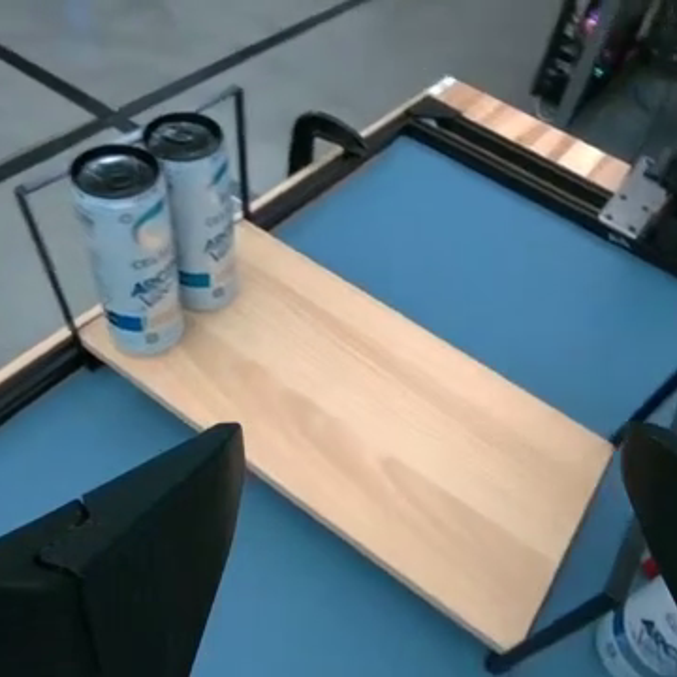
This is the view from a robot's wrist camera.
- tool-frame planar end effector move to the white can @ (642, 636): right: 16 cm, then down: 26 cm
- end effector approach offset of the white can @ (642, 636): 21 cm
